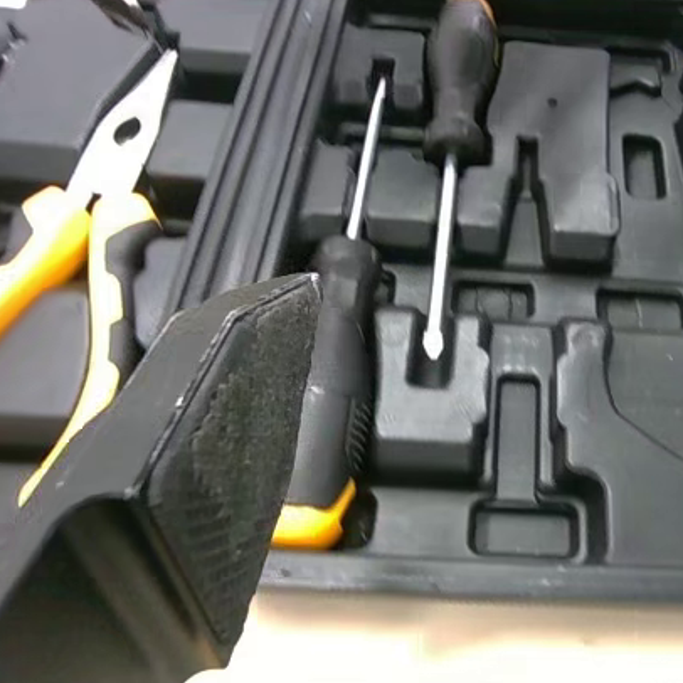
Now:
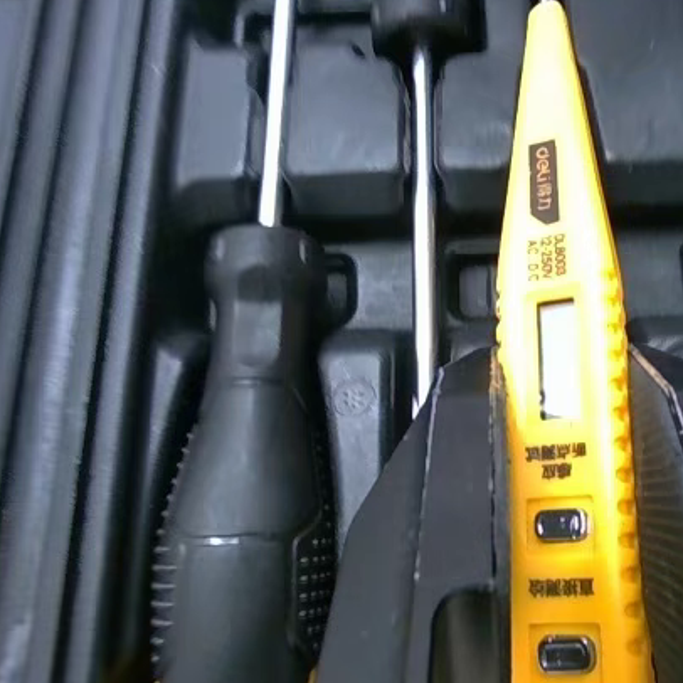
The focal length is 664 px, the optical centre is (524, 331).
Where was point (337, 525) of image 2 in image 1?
[376, 399]
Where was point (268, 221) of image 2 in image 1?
[352, 237]
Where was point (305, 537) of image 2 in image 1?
[359, 400]
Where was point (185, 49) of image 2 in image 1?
[316, 143]
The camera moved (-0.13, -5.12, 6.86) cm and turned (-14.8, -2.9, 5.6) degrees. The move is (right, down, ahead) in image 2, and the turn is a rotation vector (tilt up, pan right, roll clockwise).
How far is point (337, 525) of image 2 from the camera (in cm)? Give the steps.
Match in image 1: (376, 399)
Lens distortion: small
With the camera's turn undone = (376, 399) rotated by (14.8, 2.9, -5.6) degrees = (409, 239)
Shift in y = 239 - 525 = -286 px
Pixels from centre = 239 - 331 = -92 px
Depth = (focal length · move down - pixels from centre · move ahead) / shift = (664 · (-5.12) - (-92) · 6.86) / (-286) = (-3399.68 - (-631.12)) / (-286) = -2768.56 / (-286) = 9.7 cm
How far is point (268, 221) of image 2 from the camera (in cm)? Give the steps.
Match in image 1: (352, 237)
Lens distortion: small
With the camera's turn undone = (352, 237) rotated by (14.8, 2.9, -5.6) degrees = (359, 71)
Shift in y = 71 - 221 = -150 px
Pixels from centre = 71 - 331 = -260 px
Depth = (focal length · move down - pixels from centre · move ahead) / shift = (664 · (-5.12) - (-260) · 6.86) / (-150) = (-3399.68 - (-1783.6)) / (-150) = -1616.08 / (-150) = 10.8 cm
